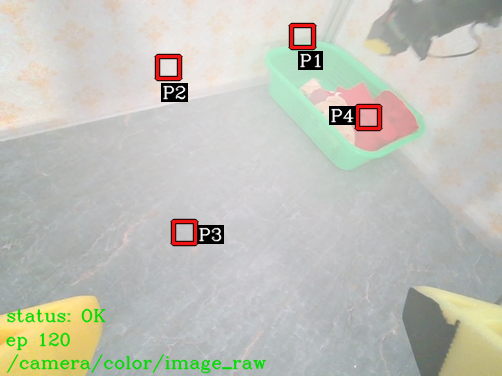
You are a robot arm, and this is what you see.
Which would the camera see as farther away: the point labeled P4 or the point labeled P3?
The point labeled P4 sits farther back.
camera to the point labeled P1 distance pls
Estimated at 81.9 centimetres.
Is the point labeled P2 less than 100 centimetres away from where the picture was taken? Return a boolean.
true
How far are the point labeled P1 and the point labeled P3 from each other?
Around 61.8 centimetres, point to point.
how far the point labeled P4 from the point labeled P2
Approximately 46.8 centimetres.
